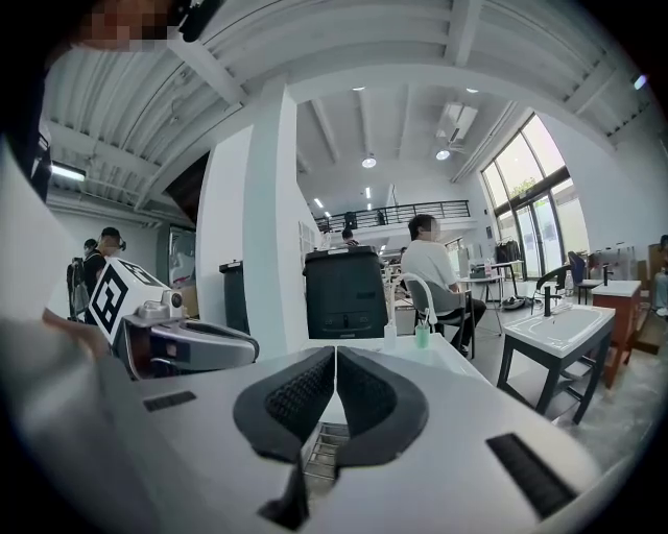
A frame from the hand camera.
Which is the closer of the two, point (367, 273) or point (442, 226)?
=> Point (367, 273)
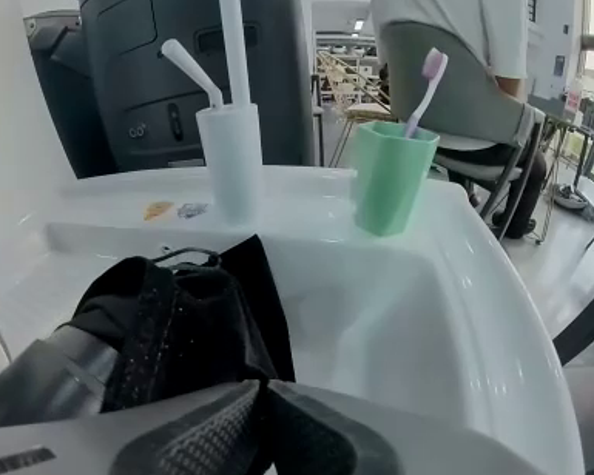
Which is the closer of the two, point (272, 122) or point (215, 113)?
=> Point (215, 113)
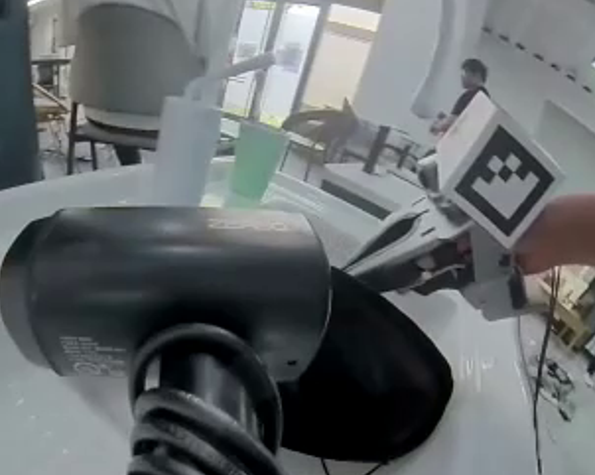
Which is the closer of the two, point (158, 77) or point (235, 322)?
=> Point (235, 322)
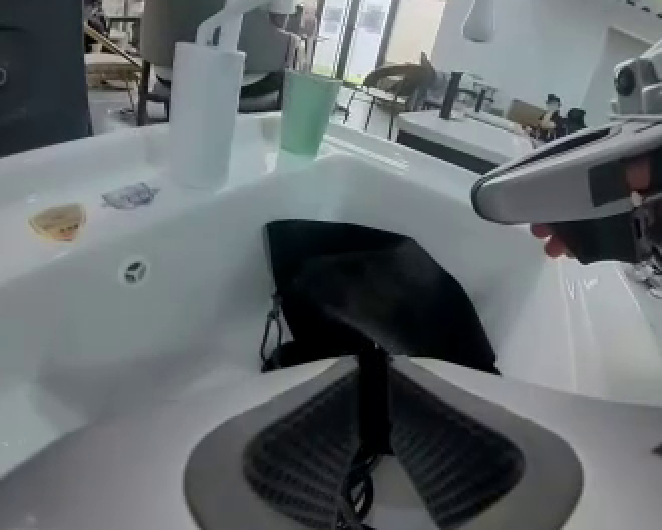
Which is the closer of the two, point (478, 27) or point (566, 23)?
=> Point (478, 27)
